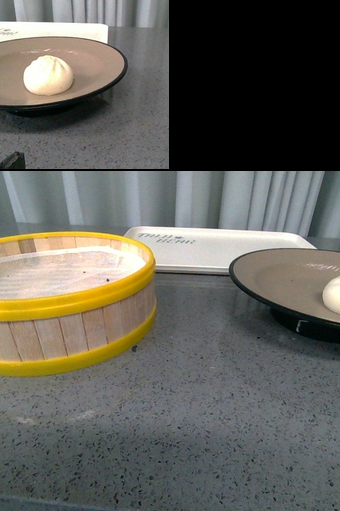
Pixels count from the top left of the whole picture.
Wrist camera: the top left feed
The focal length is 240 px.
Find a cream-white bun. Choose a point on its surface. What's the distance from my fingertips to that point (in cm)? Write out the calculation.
Where the fingertips would meet: pixel (117, 159), depth: about 10.0 cm
Cream-white bun: pixel (48, 76), depth: about 27.1 cm
Forward = object depth - fingertip depth = 27.1 - 10.0 = 17.1 cm
Right of the fingertips: about -6.4 cm
Down from the fingertips: about -5.6 cm
Total distance = sqrt(forward^2 + right^2 + down^2) = sqrt(17.1^2 + (-6.4)^2 + (-5.6)^2) = 19.1 cm
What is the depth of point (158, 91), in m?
0.338
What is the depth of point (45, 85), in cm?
27.6
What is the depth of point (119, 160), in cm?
21.6
